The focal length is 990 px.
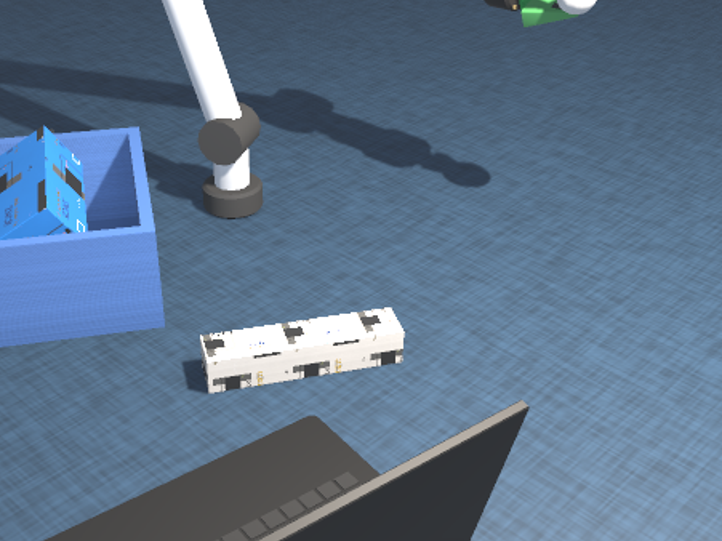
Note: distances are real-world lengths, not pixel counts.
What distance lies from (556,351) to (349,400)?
0.768ft

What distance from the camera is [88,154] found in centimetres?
120.6

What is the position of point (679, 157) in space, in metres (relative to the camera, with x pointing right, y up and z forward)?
(0.461, 0.163, 1.453)

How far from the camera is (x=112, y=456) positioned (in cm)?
90.0

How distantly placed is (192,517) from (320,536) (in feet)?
0.836

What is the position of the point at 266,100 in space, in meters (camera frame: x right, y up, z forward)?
(-0.152, 0.275, 1.600)

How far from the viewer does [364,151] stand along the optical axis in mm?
1449

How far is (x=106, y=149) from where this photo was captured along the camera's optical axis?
120.9cm

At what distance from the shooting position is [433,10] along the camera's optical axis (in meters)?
1.999

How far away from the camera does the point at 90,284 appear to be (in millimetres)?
1020

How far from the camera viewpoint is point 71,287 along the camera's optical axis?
3.336ft

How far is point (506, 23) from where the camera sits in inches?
76.43

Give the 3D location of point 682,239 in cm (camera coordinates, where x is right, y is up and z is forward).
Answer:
(40.3, 3.9, 125.5)

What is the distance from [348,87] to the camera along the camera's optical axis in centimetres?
165.2
